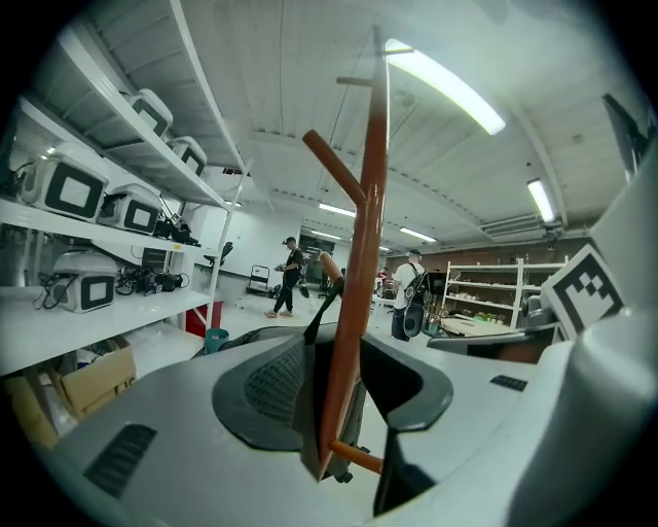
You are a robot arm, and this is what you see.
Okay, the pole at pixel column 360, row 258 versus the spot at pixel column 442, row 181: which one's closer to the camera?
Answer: That would be the pole at pixel column 360, row 258.
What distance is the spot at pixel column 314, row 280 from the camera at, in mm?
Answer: I'd estimate 5295 millimetres.
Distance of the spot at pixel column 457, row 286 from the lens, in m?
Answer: Roughly 3.776 metres from the viewpoint.
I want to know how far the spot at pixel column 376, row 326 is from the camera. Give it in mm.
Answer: Somewhere near 3267 millimetres.
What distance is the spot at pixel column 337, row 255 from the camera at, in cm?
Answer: Somewhere near 533.4 centimetres.
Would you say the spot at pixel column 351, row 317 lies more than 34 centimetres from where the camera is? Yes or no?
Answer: No
